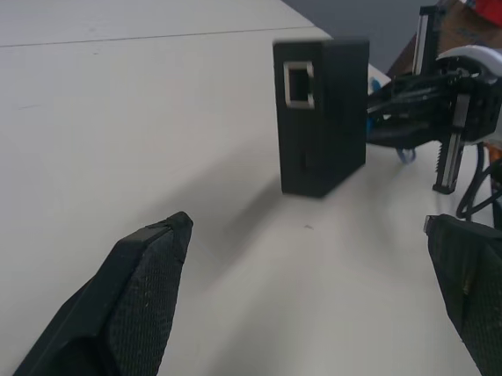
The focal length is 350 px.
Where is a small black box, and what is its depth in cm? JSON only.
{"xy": [320, 75], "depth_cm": 11.8}
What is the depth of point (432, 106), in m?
0.189
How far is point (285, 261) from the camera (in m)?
0.193
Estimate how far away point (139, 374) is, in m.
0.065
